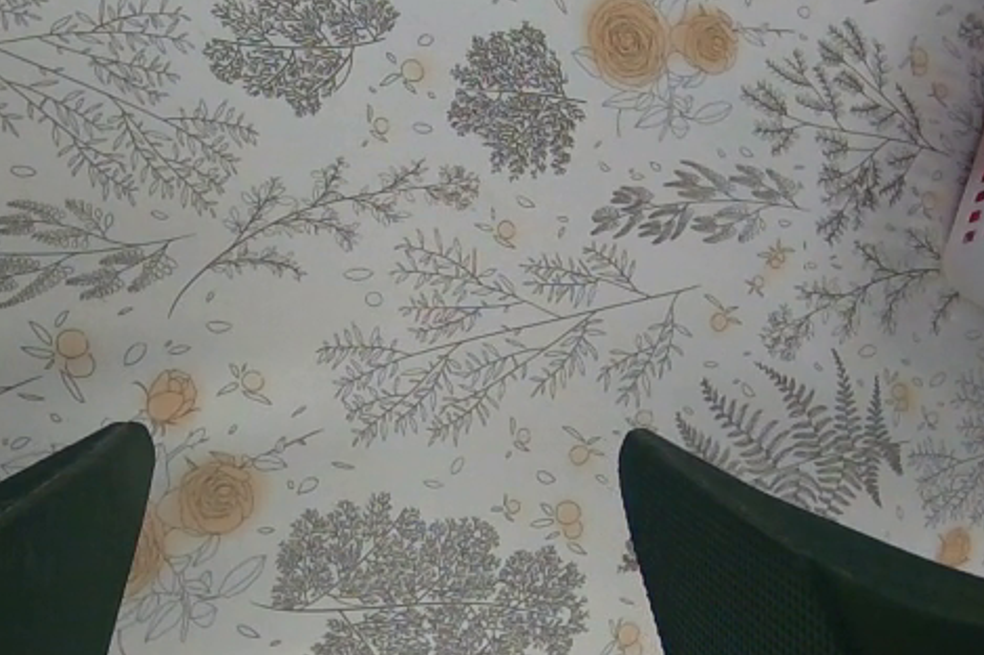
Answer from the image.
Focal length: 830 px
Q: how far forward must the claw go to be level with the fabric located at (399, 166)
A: 17.5 centimetres.
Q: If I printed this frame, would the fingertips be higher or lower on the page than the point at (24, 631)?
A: Higher.
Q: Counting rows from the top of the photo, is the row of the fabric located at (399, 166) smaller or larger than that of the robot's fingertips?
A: Smaller.
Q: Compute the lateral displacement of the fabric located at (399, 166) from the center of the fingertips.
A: Right: 0.5 centimetres.
